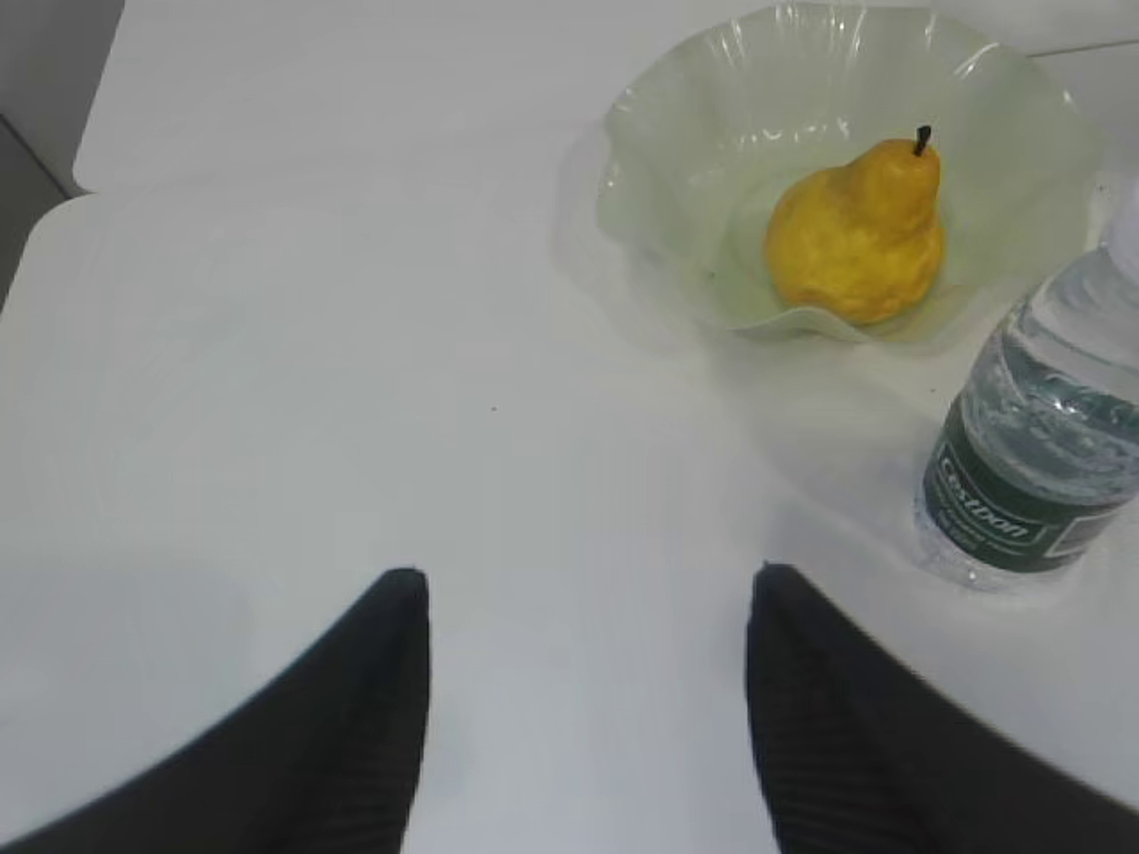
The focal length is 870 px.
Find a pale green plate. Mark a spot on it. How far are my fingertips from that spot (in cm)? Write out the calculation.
Where the fingertips would meet: pixel (587, 628), depth ≈ 12.0 cm
Pale green plate: pixel (780, 93), depth ≈ 46.5 cm
Ahead = object depth − fingertip depth = 46.5 − 12.0 = 34.5 cm
Right of the fingertips ≈ 10.8 cm
Down from the fingertips ≈ -19.3 cm
Distance = √(ahead² + right² + down²) = √(34.5² + 10.8² + (-19.3)²) = 41.0 cm
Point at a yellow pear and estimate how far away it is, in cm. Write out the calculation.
Location: (856, 235)
Edge pixels: (837, 167), (892, 316)
Apparent size = √((892 − 837)² + (316 − 167)²) = 159 px
True size ≈ 6.7 cm
Distance = focal length × true size / apparent size = 870 × 6.7 / 159 = 36.7 cm
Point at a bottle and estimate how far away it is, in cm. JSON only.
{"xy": [1034, 463], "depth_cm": 25.3}
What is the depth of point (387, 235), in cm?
46.8
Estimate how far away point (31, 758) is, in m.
0.336
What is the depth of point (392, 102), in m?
0.532
